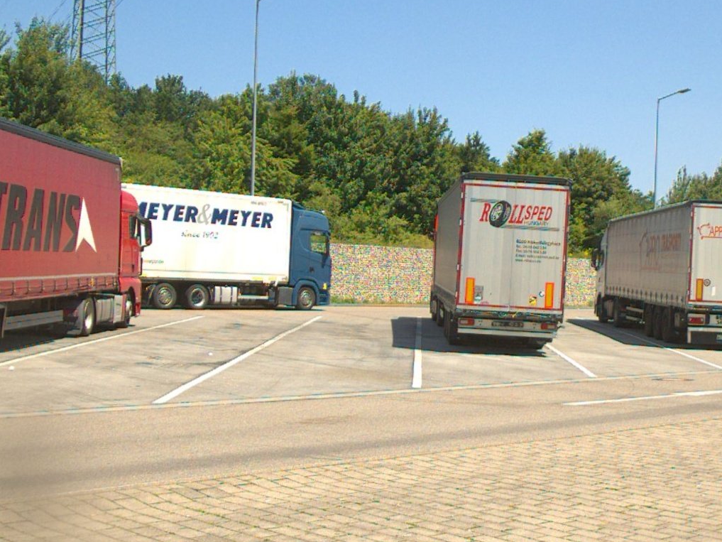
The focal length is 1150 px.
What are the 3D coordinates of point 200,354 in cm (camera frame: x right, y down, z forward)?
(-322, 160, 2330)

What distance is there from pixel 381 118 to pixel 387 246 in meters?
7.87

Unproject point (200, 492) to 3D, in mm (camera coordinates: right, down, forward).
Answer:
(-1082, 1427, 7817)

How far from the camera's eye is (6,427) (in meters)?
12.8

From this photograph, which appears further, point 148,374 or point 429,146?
point 429,146

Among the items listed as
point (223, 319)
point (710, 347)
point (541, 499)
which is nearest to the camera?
point (541, 499)

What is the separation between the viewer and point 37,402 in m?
15.3

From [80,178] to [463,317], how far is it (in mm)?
9649

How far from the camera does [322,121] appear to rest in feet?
187

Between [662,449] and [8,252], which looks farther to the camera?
[8,252]

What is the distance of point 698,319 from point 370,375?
14689 millimetres

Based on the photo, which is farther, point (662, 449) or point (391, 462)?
point (662, 449)

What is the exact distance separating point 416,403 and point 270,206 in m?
28.1

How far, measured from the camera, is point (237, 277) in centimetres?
4253

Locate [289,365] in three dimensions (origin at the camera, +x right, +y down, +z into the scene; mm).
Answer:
(-1353, 1709, 21863)

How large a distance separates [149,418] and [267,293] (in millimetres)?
29879

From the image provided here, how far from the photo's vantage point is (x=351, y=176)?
58986 millimetres

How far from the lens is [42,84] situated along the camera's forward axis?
4592cm

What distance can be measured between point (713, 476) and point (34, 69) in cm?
4118

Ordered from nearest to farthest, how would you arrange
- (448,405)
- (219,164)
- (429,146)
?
(448,405)
(219,164)
(429,146)

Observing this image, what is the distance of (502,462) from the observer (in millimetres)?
9537

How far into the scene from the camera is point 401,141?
196ft

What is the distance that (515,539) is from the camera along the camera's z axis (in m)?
6.58
